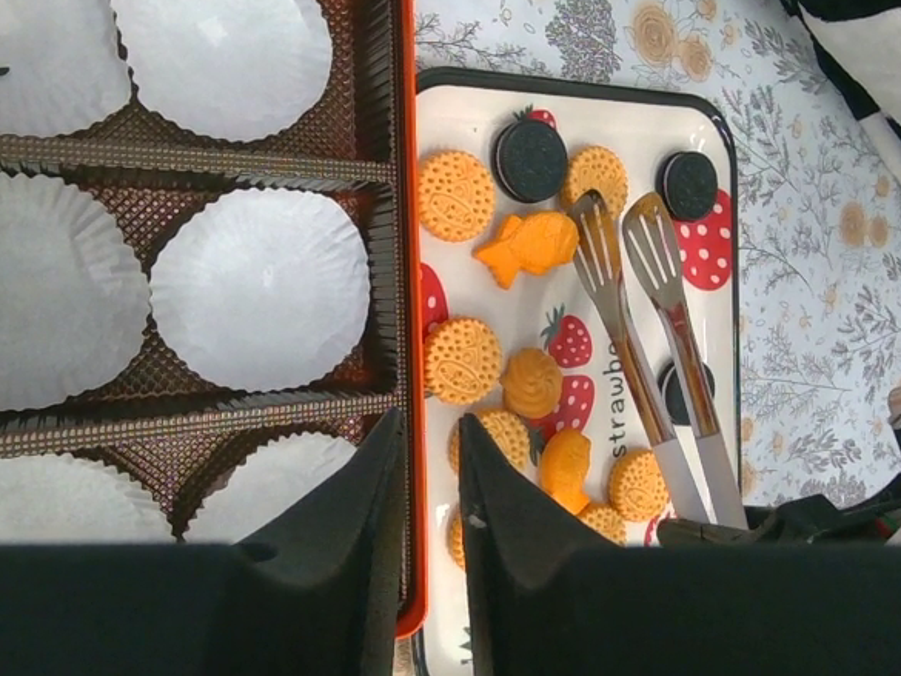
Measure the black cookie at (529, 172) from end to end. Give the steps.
Real size ~ 4.6 cm
Opposite edges: (529, 120), (529, 202)
Size in pixels = 202 - 120 = 82 px
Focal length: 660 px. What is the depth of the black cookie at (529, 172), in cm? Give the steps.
Distance from the camera = focal length * real size / size in pixels = 660 * 4.6 / 82 = 37.0 cm
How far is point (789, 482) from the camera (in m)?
0.530
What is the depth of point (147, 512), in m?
0.277
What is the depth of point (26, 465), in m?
0.257
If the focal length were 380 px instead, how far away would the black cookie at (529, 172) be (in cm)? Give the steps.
Distance from the camera = focal length * real size / size in pixels = 380 * 4.6 / 82 = 21.3 cm
